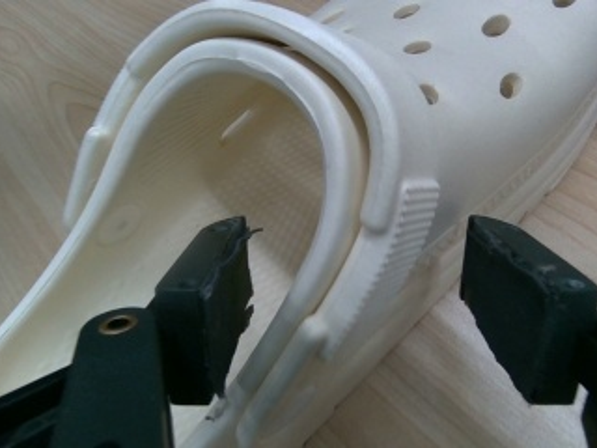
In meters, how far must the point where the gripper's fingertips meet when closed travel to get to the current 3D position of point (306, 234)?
0.058

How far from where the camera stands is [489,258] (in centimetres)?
8.4

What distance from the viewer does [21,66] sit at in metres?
0.275

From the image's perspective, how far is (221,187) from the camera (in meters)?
0.179

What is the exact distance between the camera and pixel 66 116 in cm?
24.2

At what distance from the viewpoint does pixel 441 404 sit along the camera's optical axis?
13.0 cm

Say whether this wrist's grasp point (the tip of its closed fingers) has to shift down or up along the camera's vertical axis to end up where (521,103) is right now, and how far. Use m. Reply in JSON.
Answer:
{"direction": "up", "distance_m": 0.037}

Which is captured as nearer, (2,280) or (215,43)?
(215,43)

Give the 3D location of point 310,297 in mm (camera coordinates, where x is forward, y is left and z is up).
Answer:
(80, -2, -14)

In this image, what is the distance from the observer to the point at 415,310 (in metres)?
0.134

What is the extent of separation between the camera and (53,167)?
0.745 ft

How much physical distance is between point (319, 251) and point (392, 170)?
0.82 inches

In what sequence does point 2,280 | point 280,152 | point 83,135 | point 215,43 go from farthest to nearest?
point 83,135, point 2,280, point 280,152, point 215,43

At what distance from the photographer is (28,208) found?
0.716 feet

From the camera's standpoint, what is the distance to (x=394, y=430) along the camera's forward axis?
13.0 cm

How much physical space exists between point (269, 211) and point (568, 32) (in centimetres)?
12.1

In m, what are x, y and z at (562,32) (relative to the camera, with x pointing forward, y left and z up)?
(0.099, -0.068, 0.049)

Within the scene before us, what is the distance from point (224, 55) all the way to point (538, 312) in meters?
0.084

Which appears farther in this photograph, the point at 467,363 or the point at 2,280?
the point at 2,280

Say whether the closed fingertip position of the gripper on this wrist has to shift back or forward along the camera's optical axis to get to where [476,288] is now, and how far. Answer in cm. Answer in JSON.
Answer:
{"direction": "back", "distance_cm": 2.1}

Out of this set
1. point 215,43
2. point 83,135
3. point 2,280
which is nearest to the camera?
point 215,43

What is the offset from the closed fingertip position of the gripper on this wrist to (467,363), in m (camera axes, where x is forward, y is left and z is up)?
(0.021, -0.041, -0.040)

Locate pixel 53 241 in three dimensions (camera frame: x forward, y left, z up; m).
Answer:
(0.204, 0.119, -0.009)

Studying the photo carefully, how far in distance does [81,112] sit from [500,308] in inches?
9.62

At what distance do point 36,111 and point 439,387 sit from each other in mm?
266

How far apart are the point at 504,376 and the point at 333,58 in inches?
4.44

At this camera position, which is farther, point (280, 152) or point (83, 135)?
point (83, 135)
